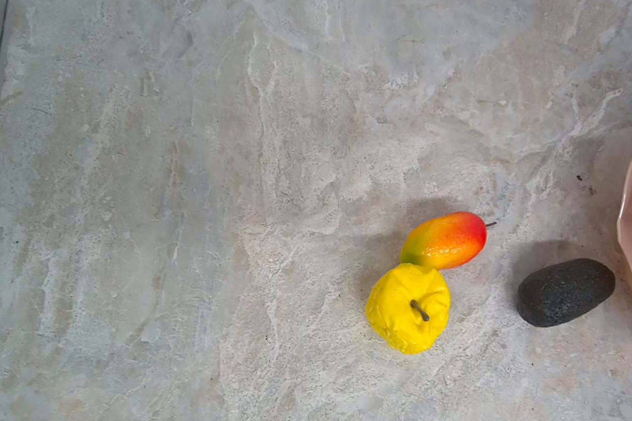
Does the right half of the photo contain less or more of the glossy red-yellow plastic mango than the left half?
more
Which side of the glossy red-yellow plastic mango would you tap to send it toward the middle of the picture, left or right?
right
